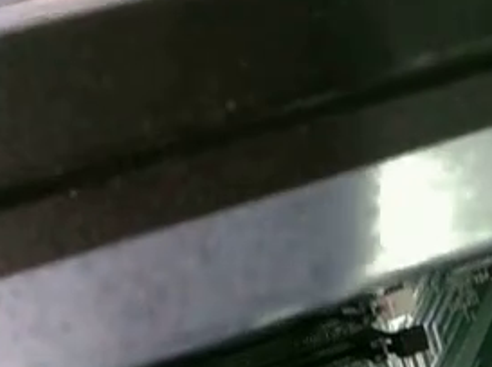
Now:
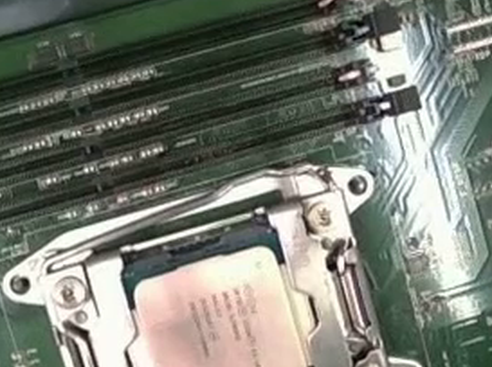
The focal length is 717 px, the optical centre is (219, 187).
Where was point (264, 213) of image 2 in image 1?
out of view
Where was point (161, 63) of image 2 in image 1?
hidden
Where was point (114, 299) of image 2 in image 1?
out of view
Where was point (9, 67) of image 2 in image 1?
hidden
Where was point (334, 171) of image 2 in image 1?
out of view
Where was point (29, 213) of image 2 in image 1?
out of view
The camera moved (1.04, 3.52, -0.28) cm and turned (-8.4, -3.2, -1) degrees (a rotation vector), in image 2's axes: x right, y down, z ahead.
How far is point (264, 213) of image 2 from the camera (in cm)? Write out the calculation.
Same point in image 1: out of view, so can't triangulate
Depth by eye ≈ 19.1 cm
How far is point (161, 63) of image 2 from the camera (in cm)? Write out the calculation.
Same point in image 1: hidden, so can't triangulate
Depth by eye ≈ 19.0 cm
